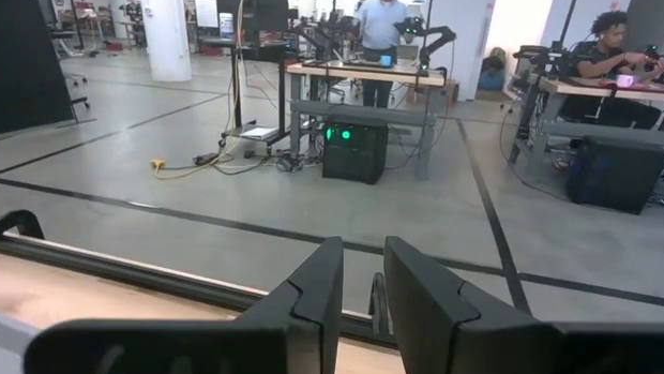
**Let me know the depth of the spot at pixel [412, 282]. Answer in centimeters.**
8 cm

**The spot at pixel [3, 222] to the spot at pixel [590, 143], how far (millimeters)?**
3320 mm

